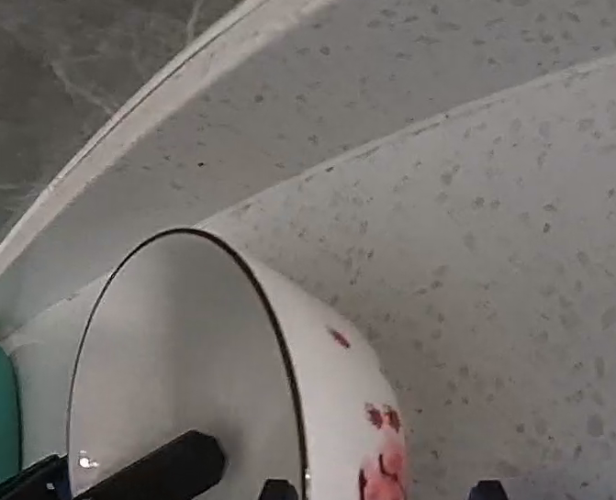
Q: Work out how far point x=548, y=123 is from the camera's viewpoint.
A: 0.129 m
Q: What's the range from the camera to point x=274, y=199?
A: 0.198 m
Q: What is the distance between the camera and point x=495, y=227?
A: 0.134 m
